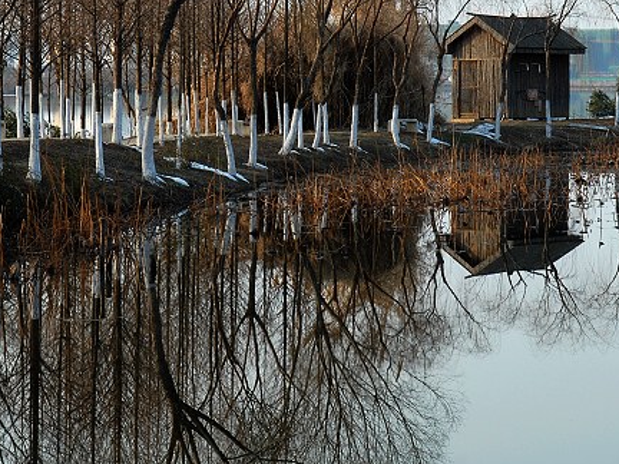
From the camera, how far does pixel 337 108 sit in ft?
156

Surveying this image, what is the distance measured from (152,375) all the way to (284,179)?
65.8 ft

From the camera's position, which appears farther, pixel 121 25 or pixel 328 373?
pixel 121 25

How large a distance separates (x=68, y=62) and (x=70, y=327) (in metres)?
20.8

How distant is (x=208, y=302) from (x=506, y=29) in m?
40.4

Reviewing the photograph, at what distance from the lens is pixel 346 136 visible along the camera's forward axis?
40.2 m

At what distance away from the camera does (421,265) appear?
15.6 meters

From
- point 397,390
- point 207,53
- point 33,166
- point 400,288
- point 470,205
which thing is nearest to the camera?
point 397,390

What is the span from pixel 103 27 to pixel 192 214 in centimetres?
889

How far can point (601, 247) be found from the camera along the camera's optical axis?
17.3 meters

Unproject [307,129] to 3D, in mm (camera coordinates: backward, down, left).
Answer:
(-46472, -4143, 86)

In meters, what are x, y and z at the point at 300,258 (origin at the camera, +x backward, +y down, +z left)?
(-16.03, 0.37, 0.13)

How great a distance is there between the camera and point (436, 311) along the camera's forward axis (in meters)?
12.6

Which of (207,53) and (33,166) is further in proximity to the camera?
(207,53)

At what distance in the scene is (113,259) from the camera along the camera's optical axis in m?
15.6

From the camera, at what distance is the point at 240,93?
45.6 m

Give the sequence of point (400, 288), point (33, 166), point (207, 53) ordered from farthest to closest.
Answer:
1. point (207, 53)
2. point (33, 166)
3. point (400, 288)

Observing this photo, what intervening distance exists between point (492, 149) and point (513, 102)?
10.4 metres

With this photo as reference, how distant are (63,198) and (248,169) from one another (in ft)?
43.3

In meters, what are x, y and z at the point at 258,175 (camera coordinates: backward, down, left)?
(-28.88, -1.42, 1.28)

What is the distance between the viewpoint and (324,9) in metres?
34.1

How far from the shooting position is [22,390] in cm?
906

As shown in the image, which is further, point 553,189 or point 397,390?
point 553,189
